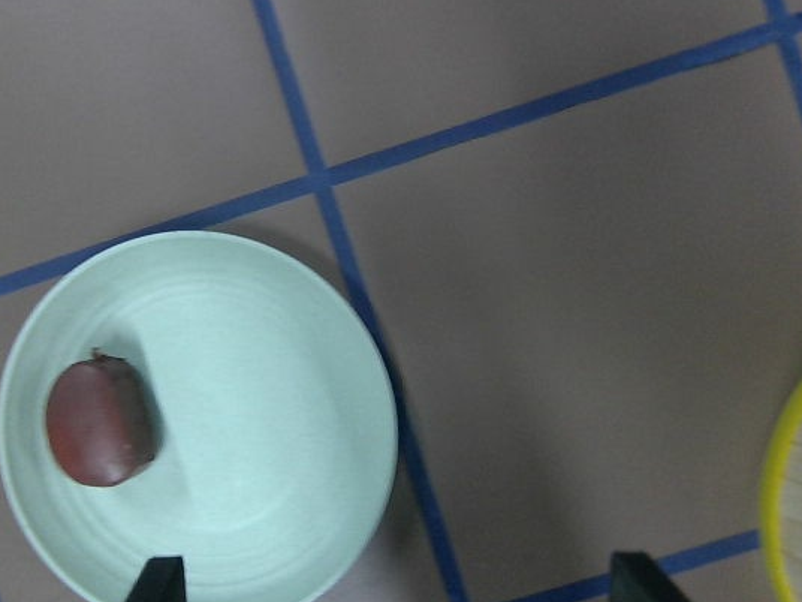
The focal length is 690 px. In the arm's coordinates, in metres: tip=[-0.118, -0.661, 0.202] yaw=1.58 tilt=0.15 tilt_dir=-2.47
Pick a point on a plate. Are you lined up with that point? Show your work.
Plate: pixel (267, 484)
Going straight down, the gripper lands at: (398, 440)
Error right in the image ≈ -0.069 m
Error up in the image ≈ -0.026 m
Image right, in the arm's axes = (cos(yaw), sin(yaw)) = (cos(1.58), sin(1.58)) = (-0.009, 1.000)
Image up, in the arm's axes = (-sin(yaw), cos(yaw)) = (-1.000, -0.009)
Move = error right × image right + error up × image up = -0.069 × (-0.009, 1.000) + (-0.026) × (-1.000, -0.009) = (0.027, -0.069) m
Target = tip + move = (-0.118, -0.661) + (0.027, -0.069) = (-0.091, -0.730) m
Length of the move = √(0.027² + (-0.069)²) = 0.074 m
Lined up (within 0.02 m)? 0.074 ≥ 0.02, so no
